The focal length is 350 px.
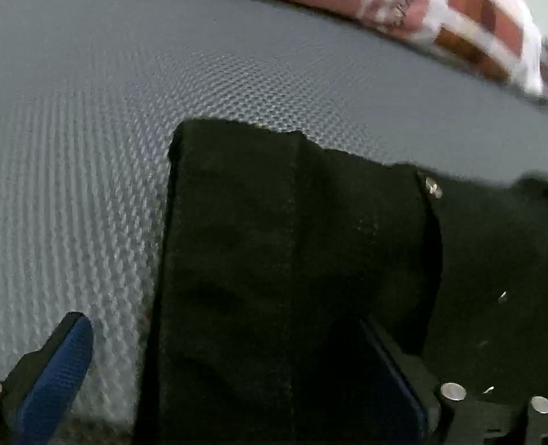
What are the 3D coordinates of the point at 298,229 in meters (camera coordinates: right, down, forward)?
(0.007, 0.002, 0.104)

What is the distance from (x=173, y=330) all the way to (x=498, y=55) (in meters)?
0.496

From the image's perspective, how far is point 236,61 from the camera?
23.9 centimetres

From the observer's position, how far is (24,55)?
188 millimetres

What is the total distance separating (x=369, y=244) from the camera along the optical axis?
0.117 metres

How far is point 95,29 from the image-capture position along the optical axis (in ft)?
0.740

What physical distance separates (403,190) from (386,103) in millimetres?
159

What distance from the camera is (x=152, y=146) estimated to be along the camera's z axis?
168 millimetres

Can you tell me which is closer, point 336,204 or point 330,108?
point 336,204

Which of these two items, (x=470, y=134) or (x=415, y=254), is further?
(x=470, y=134)

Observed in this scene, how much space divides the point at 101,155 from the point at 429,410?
168 mm

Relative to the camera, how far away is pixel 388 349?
91mm

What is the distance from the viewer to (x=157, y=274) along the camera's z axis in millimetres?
132

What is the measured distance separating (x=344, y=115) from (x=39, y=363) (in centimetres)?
22.4

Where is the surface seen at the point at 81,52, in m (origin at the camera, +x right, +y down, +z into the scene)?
(-0.132, -0.122, 0.203)

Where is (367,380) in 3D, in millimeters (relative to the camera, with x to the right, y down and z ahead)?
(29, 47, 96)

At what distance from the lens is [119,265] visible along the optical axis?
0.128 m

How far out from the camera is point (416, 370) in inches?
3.21

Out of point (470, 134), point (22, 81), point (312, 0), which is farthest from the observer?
point (312, 0)

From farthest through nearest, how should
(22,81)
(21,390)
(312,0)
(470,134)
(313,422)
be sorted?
1. (312,0)
2. (470,134)
3. (22,81)
4. (313,422)
5. (21,390)

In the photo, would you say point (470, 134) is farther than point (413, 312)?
Yes

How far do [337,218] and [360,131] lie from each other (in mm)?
134

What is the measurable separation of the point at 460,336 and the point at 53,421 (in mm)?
145
